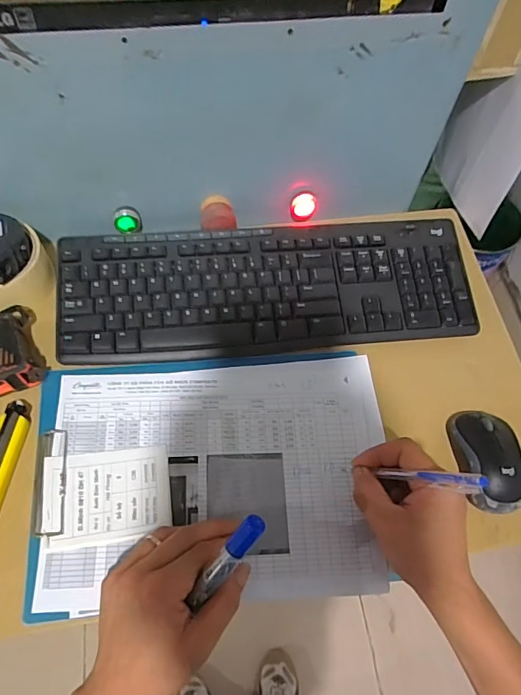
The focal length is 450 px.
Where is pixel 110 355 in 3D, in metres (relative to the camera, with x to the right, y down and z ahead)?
(-0.148, 0.009, 0.442)

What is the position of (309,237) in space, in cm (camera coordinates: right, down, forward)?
(5.3, -11.9, 51.1)

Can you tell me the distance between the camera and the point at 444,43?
0.414 meters

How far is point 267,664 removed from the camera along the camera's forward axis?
120.1 centimetres

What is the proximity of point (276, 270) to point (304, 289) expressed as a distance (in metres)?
0.036

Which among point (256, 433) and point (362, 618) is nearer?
point (256, 433)

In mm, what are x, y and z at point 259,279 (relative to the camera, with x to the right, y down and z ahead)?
(-2, -69, 483)

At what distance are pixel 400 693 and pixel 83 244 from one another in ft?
4.646

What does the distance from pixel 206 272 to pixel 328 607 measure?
4.094 feet

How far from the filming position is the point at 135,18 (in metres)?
0.360

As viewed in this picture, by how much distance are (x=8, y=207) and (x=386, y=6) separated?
0.387 meters

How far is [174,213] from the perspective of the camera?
52.9 centimetres

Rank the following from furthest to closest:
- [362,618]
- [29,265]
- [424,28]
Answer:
[362,618] → [29,265] → [424,28]

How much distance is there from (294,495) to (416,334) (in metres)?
0.213

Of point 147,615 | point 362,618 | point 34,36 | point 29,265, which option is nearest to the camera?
point 147,615

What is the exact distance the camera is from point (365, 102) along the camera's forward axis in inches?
17.96

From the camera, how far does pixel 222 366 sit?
45.3 cm

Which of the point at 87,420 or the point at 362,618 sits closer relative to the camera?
the point at 87,420

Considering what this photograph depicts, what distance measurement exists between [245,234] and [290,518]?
297 millimetres

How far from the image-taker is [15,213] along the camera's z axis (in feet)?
1.572

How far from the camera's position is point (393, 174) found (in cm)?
54.4

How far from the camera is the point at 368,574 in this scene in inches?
14.81
